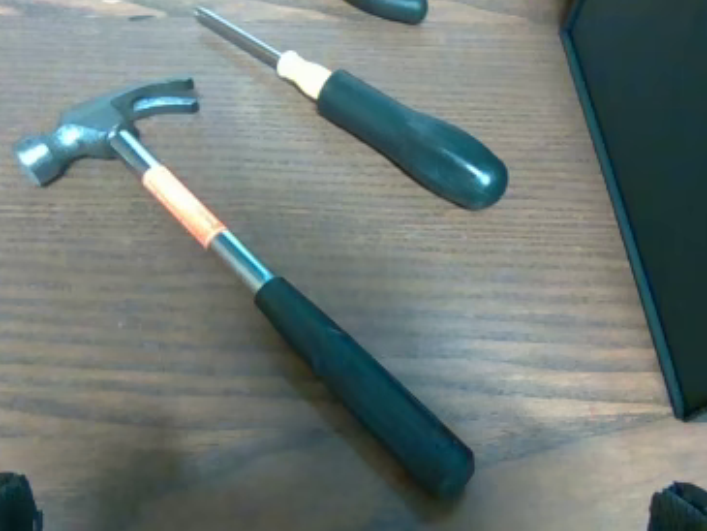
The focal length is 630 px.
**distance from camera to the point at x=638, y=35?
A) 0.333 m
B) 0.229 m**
B) 0.229 m

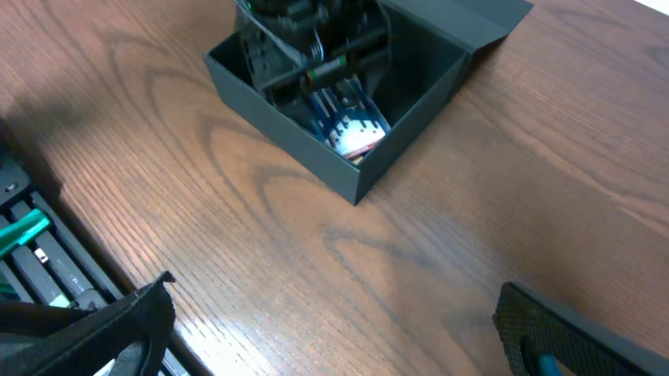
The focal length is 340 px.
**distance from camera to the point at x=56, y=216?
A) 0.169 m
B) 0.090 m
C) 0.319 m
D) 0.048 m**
C) 0.319 m

